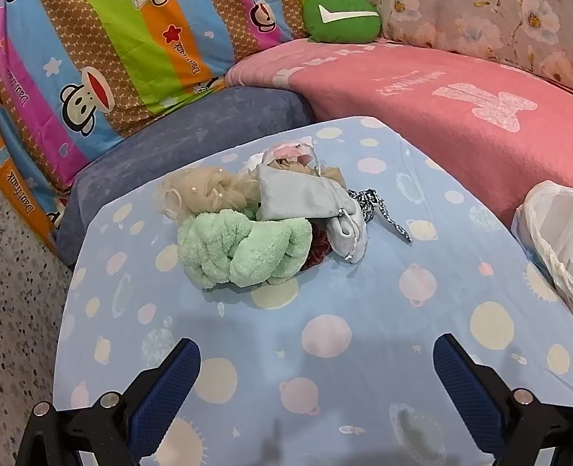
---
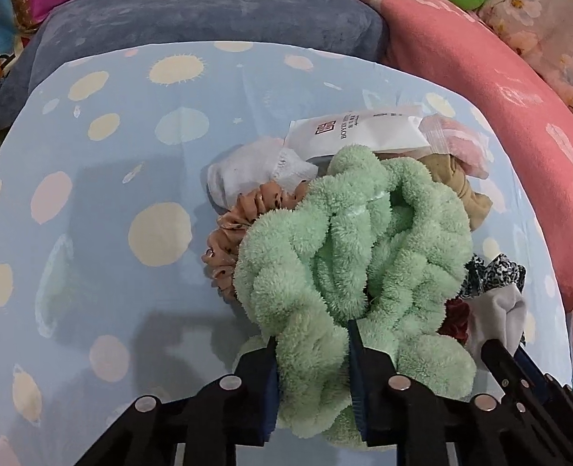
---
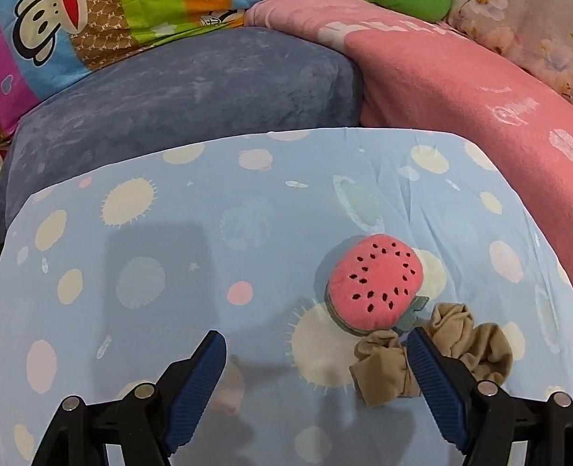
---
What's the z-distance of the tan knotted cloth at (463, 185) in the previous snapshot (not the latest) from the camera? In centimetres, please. 18.3 cm
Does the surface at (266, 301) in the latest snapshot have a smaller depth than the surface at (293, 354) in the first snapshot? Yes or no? yes
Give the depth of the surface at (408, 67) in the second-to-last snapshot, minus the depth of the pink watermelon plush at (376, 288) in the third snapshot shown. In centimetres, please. 33.7 cm
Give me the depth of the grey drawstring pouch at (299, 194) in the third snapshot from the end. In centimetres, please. 29.4 cm
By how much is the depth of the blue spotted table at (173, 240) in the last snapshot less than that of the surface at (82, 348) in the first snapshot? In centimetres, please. 7.5 cm
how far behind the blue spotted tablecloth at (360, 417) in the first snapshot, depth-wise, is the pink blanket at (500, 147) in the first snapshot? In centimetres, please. 19.3 cm
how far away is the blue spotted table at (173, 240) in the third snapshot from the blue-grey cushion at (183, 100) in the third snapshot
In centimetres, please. 27.7 cm
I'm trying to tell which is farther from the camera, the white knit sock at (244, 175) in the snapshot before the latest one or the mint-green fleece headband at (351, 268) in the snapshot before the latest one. the white knit sock
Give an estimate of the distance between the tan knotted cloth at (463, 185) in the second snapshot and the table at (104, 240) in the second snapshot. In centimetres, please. 26.1 cm
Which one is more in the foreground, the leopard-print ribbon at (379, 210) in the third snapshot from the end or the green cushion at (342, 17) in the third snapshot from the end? the leopard-print ribbon
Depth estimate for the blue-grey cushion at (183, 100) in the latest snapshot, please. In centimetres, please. 39.4 cm
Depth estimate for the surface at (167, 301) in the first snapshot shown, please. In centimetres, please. 33.4 cm
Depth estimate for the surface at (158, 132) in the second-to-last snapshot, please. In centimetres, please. 21.7 cm
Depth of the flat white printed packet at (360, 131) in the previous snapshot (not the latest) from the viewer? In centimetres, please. 18.4 cm
